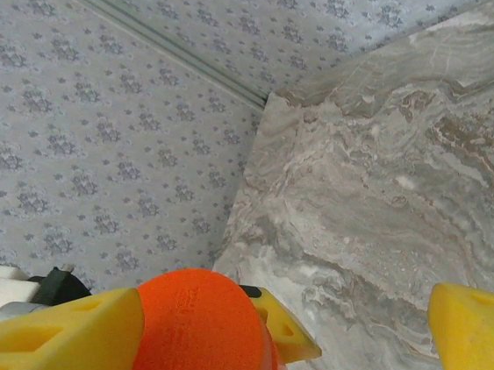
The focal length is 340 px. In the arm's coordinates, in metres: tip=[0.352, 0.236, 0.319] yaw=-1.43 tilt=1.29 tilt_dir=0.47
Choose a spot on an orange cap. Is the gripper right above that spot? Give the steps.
Orange cap: pixel (205, 335)
Going straight down, the gripper lands: right of the picture
Offset right in the picture ≈ -0.021 m
Offset up in the picture ≈ -0.006 m
Picture right, in the arm's axes = (cos(yaw), sin(yaw)) = (cos(-1.43), sin(-1.43)) = (0.140, -0.990)
Picture up, in the arm's axes = (-sin(yaw), cos(yaw)) = (0.990, 0.140)
Move = offset right × picture right + offset up × picture up = -0.021 × (0.140, -0.990) + (-0.006) × (0.990, 0.140) = (-0.009, 0.020) m
New position = tip + move = (0.352, 0.236) + (-0.009, 0.020) = (0.343, 0.256) m
Distance to move = √((-0.009)² + 0.020²) = 0.022 m
Lined up (within 0.02 m)? 0.022 ≥ 0.02, so no
